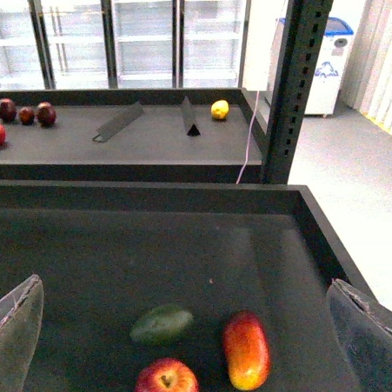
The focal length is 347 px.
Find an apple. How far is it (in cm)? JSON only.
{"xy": [165, 387], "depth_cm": 41.3}
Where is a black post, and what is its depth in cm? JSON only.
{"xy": [296, 87], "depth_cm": 68.2}
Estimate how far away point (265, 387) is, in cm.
47.3
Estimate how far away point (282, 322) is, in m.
0.565
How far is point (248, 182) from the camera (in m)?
0.899
